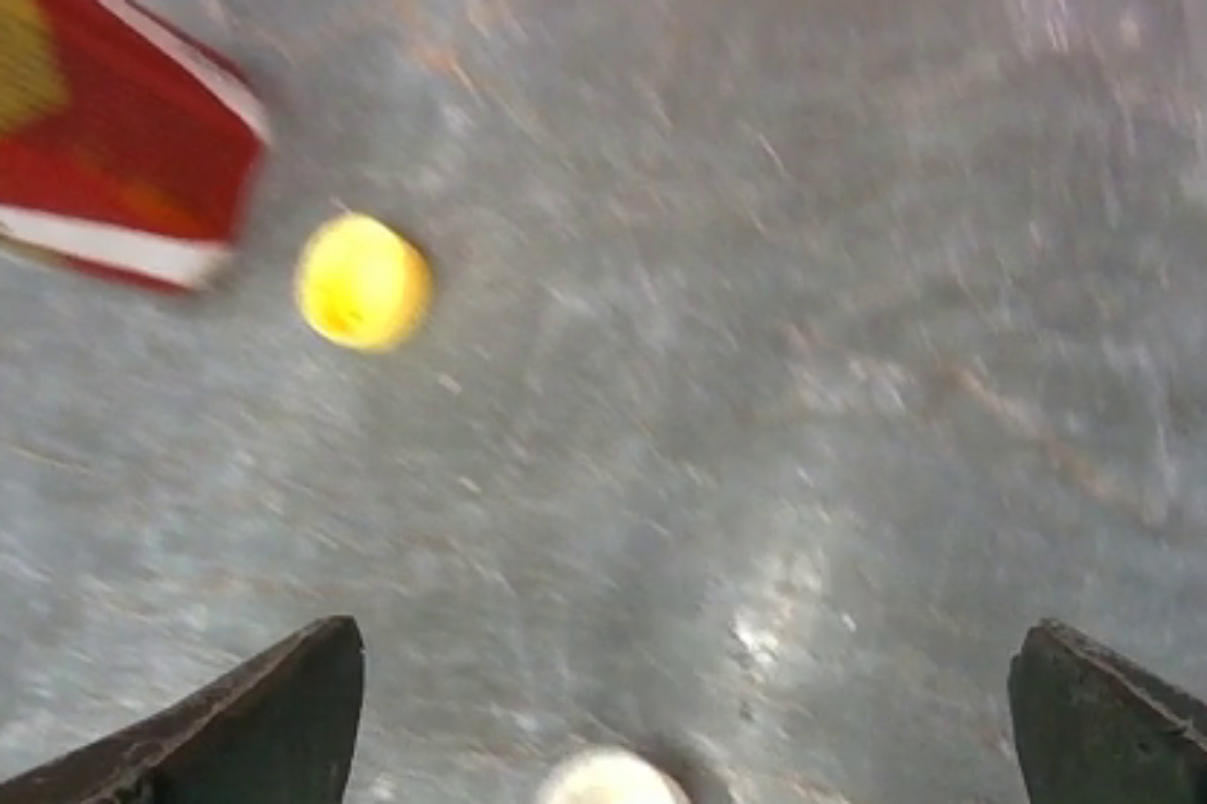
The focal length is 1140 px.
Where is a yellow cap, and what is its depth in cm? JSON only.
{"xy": [367, 285], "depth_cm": 27.8}
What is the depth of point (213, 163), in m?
0.288
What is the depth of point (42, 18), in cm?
24.4
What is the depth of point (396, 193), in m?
0.289
